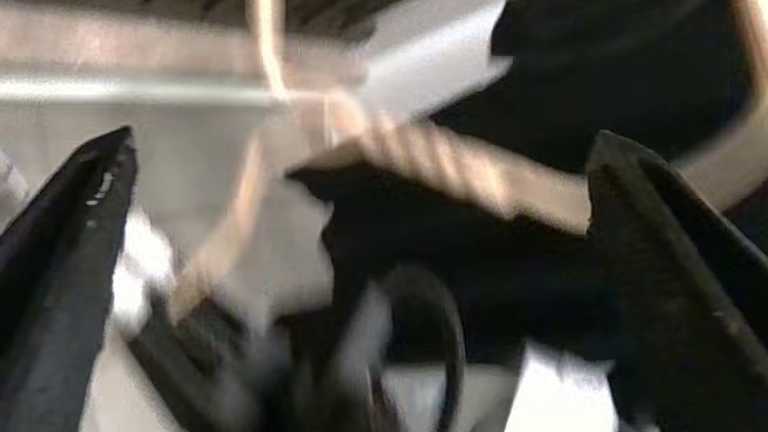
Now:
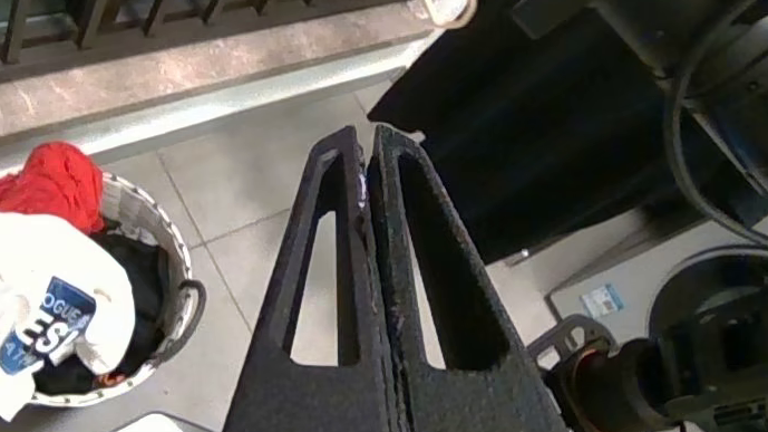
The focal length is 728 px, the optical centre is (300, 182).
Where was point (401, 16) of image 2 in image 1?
[340, 56]
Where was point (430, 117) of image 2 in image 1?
[359, 202]
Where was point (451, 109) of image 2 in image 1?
[386, 205]
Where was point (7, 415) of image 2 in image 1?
out of view
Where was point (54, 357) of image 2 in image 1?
out of view
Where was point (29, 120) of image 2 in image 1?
out of view
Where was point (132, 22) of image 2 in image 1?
out of view
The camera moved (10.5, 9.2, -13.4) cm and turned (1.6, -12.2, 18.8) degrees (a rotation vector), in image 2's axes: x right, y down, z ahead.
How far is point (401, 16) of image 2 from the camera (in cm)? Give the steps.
Same point in image 1: (340, 56)
Lens distortion: small
With the camera's turn undone = (340, 56) rotated by (-1.6, 12.2, -18.8) degrees = (455, 41)
Disparity in x = 455 − 401 = 54 px
Pixels from centre = 455 − 300 = 155 px
Depth = (focal length × move right − pixels from centre × move ahead) ÷ disparity = (728 × 10.5 − 155 × (-13.4)) ÷ 54 = (7644 − (-2077)) ÷ 54 = 9721 ÷ 54 = 180.0 cm
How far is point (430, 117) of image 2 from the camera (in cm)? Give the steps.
Same point in image 1: (359, 202)
Lens distortion: small
With the camera's turn undone = (359, 202) rotated by (-1.6, 12.2, -18.8) degrees = (524, 176)
Disparity in x = 524 − 430 = 94 px
Pixels from centre = 524 − 300 = 224 px
Depth = (focal length × move right − pixels from centre × move ahead) ÷ disparity = (728 × 10.5 − 224 × (-13.4)) ÷ 94 = (7644 − (-3001.6)) ÷ 94 = 10645.6 ÷ 94 = 113.3 cm
